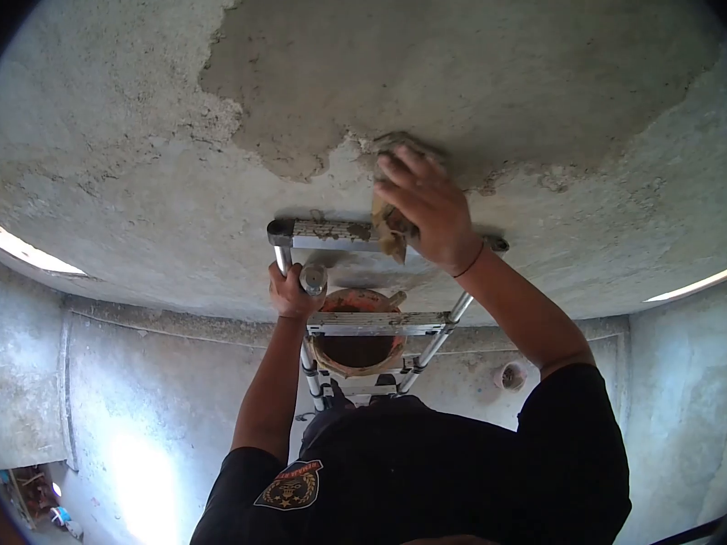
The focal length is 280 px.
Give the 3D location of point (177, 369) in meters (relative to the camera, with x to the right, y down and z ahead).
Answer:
(-1.468, 0.758, 1.754)

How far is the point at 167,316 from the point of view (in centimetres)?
178.6

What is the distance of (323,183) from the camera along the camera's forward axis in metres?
0.35

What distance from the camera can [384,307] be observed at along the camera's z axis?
33.90 inches

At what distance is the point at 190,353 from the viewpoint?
1795 mm

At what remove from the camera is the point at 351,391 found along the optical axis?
46.20 inches

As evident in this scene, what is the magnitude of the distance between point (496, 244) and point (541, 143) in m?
0.27

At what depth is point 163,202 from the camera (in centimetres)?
36.2

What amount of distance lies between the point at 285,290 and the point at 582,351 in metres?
0.51

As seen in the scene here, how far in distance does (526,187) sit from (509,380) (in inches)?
85.61

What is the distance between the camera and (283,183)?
1.134 ft

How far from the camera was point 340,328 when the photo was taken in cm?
67.0

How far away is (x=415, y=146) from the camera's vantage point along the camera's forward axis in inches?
10.30

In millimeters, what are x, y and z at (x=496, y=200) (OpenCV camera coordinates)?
(192, -104, 363)

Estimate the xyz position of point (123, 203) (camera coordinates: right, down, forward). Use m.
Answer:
(-0.432, -0.122, 0.353)

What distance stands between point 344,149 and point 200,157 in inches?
6.94
